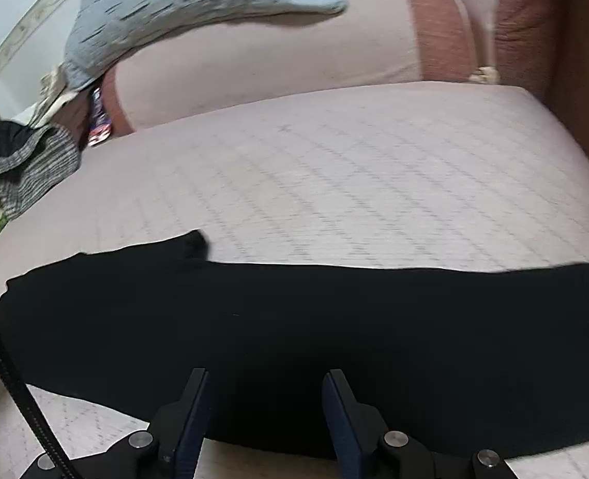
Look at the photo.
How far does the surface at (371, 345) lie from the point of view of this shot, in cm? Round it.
16 centimeters.
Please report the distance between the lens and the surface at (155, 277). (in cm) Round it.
23 centimeters.
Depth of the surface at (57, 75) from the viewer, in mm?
564 millimeters.
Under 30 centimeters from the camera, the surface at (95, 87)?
No.
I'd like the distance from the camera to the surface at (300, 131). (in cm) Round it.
39 centimeters.
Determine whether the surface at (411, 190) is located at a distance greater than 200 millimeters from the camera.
Yes.
